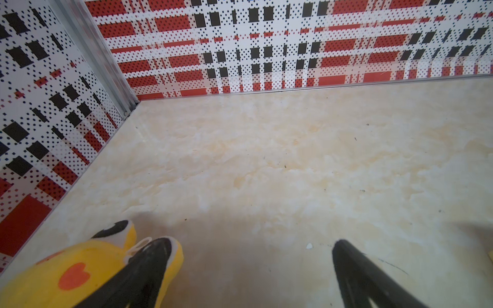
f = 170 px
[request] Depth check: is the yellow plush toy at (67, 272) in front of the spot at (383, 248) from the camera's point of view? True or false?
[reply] true
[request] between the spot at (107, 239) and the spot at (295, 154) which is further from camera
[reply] the spot at (295, 154)
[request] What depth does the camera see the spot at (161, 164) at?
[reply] 27.4 cm
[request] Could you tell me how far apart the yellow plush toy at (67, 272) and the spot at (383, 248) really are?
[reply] 25.7 cm
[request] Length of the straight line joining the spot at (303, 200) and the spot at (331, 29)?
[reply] 36.5 cm
